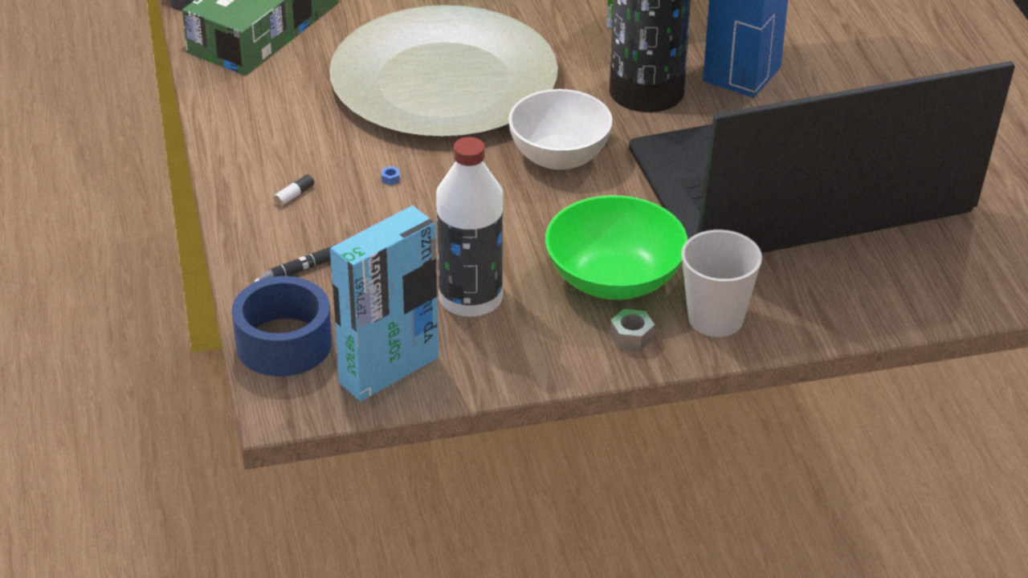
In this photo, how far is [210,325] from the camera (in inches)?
127.73

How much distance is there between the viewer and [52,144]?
367.9 cm

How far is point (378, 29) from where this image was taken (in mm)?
2515

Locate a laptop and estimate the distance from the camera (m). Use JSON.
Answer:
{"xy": [833, 160], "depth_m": 2.151}

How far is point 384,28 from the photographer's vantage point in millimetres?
2518

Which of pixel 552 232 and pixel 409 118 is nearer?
pixel 552 232

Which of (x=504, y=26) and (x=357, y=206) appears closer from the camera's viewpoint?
(x=357, y=206)

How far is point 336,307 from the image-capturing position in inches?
78.78

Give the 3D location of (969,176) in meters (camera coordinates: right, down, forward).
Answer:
(0.486, -0.120, 2.234)

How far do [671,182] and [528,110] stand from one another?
18.8 cm

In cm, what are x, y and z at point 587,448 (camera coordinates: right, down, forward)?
(10.9, 23.7, 311.7)

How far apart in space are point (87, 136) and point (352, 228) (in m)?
1.568

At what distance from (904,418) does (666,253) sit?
1.089m

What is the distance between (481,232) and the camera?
2.076 m

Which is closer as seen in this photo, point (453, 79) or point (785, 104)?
point (785, 104)

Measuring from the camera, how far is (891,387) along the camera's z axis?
3.220 metres

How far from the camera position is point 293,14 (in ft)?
8.225

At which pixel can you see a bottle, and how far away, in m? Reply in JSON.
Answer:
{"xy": [470, 234], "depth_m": 2.075}

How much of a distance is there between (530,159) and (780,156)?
0.316 m
